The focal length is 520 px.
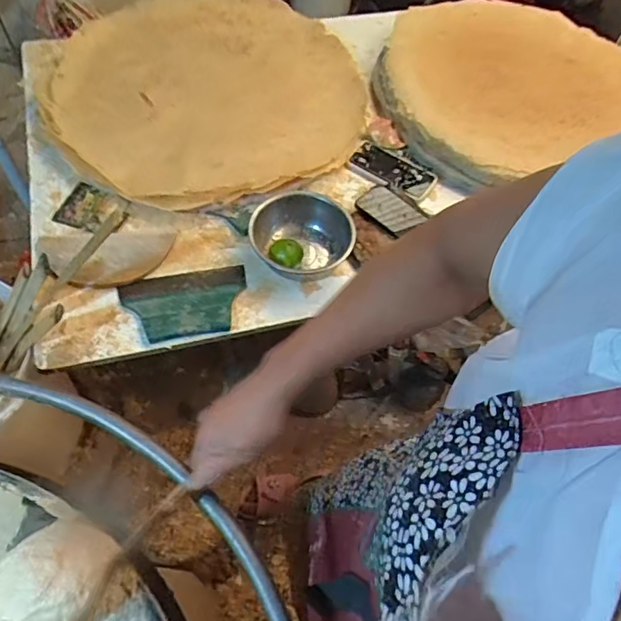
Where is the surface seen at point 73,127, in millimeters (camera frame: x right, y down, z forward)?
(-432, -334, 958)

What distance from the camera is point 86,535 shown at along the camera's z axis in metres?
0.45

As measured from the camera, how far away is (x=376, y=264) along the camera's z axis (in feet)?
1.54

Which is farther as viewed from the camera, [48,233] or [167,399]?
[167,399]

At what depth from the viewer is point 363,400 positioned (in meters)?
1.47

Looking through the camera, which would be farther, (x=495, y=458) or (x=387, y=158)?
(x=387, y=158)

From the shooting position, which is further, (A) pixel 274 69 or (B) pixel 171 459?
(A) pixel 274 69

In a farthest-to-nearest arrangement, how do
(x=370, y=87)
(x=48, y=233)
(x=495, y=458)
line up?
(x=370, y=87) → (x=48, y=233) → (x=495, y=458)

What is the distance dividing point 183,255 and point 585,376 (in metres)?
0.72

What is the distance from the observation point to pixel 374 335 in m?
0.48

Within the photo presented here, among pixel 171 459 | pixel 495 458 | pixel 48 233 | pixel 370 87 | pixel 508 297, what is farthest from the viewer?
pixel 370 87

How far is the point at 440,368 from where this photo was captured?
133.8 cm

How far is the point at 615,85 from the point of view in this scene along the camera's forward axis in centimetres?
112.4

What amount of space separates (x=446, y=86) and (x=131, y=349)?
0.82 m

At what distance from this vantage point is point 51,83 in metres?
0.98

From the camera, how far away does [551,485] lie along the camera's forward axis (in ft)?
0.78

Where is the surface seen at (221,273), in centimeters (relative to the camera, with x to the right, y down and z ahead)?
(-14.3, -6.0, 84.1)

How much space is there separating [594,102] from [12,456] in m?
1.31

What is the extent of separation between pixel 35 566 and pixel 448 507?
1.105ft

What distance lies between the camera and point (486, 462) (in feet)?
0.88

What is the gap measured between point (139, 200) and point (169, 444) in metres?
0.54

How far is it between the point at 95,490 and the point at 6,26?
1.87m

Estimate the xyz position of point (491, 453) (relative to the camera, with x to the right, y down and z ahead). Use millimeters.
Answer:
(93, 74, 269)
